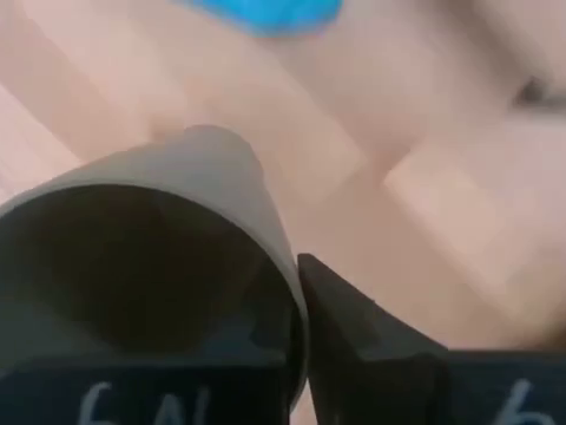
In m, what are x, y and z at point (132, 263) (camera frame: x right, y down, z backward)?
(-0.060, 0.020, -0.150)

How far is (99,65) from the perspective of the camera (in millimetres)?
239

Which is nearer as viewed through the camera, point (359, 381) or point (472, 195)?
point (359, 381)

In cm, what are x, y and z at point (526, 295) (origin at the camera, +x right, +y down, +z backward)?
(16.4, 5.6, -27.1)

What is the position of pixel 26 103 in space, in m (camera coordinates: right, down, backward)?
(-0.173, -0.074, -0.247)

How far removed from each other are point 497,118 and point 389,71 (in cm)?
7.1

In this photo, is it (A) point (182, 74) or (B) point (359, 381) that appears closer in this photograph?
(B) point (359, 381)

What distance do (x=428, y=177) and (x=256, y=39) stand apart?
0.452 ft

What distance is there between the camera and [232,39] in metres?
0.233

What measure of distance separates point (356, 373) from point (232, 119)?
0.689ft

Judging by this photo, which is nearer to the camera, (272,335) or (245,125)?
(272,335)

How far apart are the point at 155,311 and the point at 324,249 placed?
5.84 inches

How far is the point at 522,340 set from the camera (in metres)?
0.280

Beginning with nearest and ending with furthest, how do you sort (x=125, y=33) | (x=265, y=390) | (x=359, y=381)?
(x=265, y=390) < (x=359, y=381) < (x=125, y=33)

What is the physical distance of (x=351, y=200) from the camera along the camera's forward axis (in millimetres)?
257

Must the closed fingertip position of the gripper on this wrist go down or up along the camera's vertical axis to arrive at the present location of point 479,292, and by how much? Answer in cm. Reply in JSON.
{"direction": "down", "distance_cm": 3.6}

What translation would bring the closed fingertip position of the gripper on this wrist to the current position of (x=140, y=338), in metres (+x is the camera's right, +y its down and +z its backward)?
(-0.050, 0.024, -0.015)

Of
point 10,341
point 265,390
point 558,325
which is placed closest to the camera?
point 265,390

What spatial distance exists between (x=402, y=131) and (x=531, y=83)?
7.6 centimetres

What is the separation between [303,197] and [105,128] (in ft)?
0.461

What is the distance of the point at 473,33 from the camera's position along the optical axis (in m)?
0.228

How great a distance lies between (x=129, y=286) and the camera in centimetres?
14.0

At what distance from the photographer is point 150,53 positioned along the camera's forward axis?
237mm

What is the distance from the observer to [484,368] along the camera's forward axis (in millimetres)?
36

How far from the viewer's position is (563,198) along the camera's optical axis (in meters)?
0.252

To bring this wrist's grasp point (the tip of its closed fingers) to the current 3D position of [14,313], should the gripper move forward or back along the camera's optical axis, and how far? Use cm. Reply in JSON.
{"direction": "back", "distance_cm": 1.9}

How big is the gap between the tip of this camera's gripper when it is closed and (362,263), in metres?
0.168
